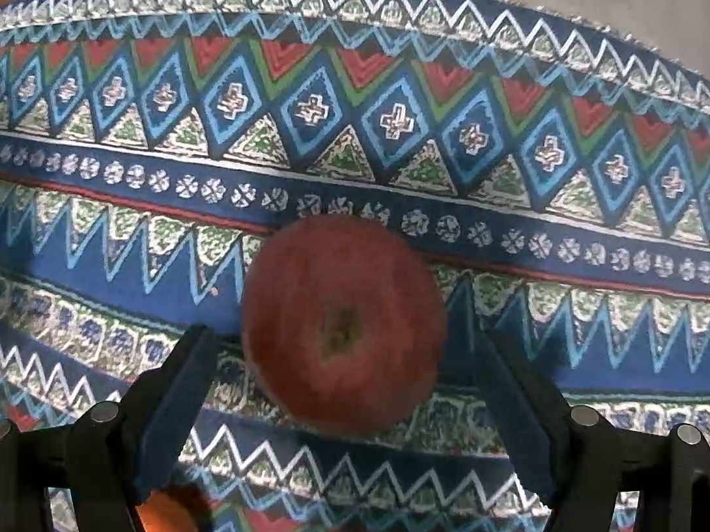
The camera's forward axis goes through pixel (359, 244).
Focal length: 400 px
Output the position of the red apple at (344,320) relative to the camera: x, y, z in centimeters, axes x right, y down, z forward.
(0.0, 2.4, 10.5)
